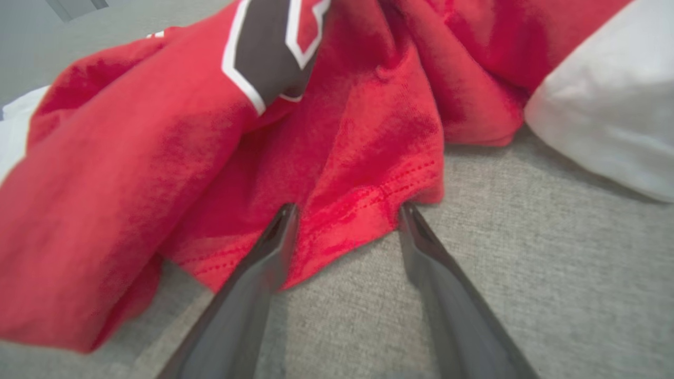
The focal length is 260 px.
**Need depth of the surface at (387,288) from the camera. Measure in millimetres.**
86

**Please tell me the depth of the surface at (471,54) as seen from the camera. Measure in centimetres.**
9.3

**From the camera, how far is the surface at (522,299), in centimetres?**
7.8

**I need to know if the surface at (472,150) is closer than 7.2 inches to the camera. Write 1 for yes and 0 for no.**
1

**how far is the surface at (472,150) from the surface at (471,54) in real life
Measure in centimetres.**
3.8

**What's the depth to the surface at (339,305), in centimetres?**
8.5

